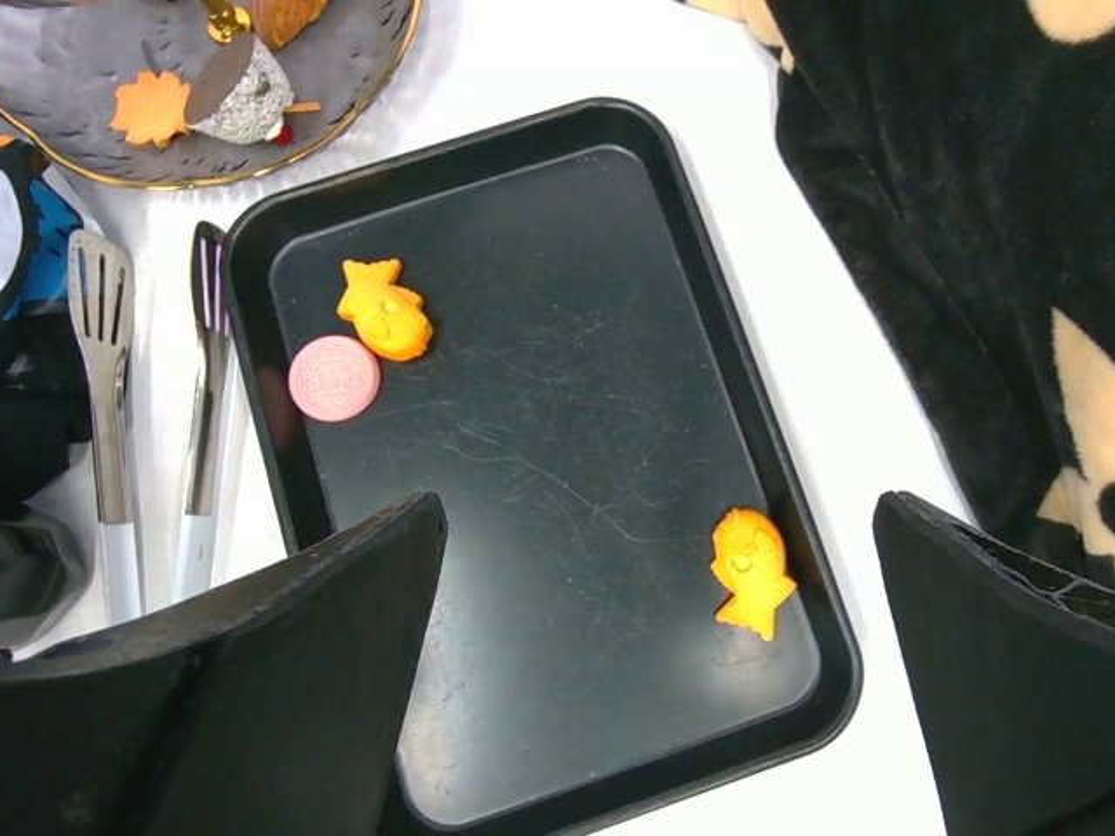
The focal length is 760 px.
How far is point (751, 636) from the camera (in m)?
0.371
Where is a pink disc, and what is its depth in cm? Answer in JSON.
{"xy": [333, 370], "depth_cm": 38.5}
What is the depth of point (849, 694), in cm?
34.7
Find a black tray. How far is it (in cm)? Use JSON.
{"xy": [579, 418], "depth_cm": 38.9}
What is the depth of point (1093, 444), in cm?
30.6
